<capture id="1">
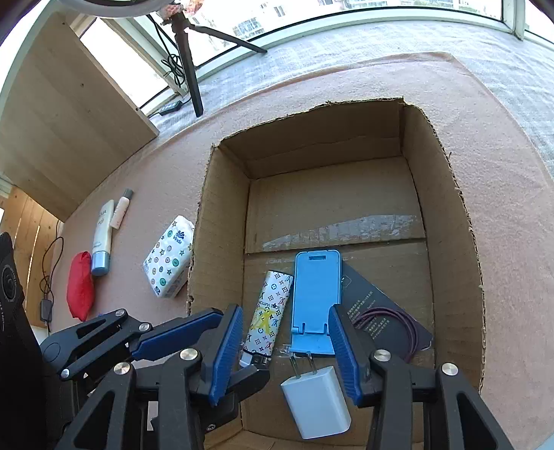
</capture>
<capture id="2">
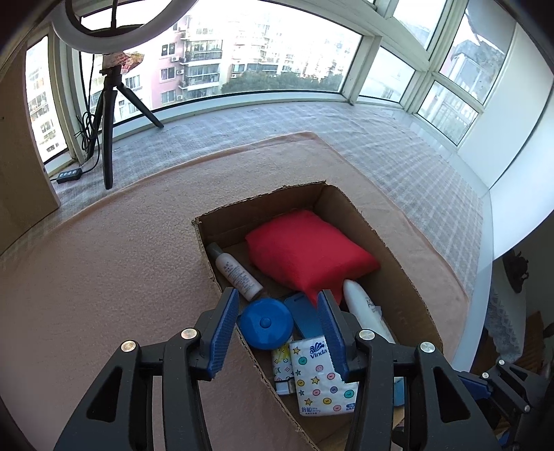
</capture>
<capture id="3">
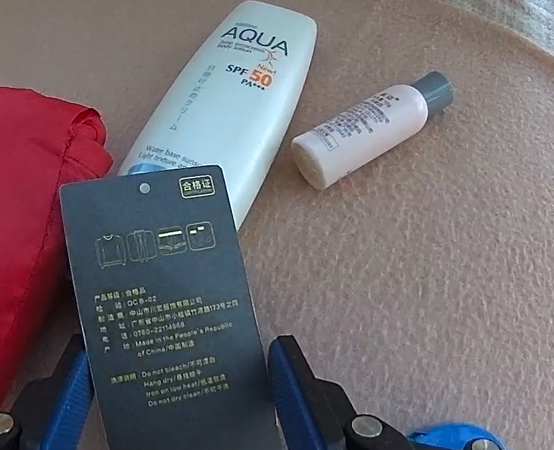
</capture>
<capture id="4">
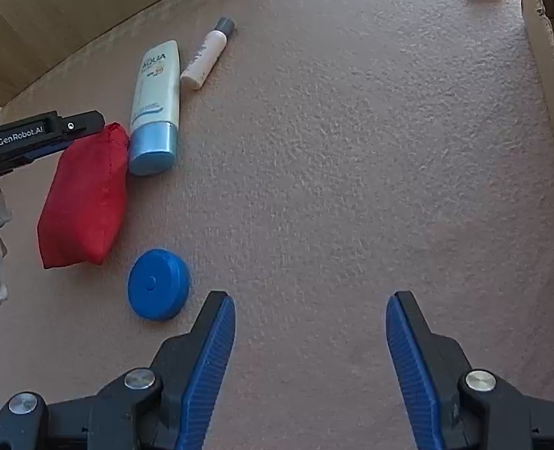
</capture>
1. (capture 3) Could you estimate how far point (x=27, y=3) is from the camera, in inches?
8.8
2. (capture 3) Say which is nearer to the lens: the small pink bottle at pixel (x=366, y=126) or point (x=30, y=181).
point (x=30, y=181)
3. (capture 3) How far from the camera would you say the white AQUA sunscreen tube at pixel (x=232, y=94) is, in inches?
5.7
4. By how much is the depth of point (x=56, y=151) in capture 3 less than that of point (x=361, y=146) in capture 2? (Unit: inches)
14.7
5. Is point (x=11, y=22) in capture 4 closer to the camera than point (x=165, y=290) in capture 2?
No.
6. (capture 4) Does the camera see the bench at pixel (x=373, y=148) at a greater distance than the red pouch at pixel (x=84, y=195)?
No.
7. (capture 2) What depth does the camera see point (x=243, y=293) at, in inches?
7.8
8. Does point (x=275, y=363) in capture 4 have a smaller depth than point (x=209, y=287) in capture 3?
No.
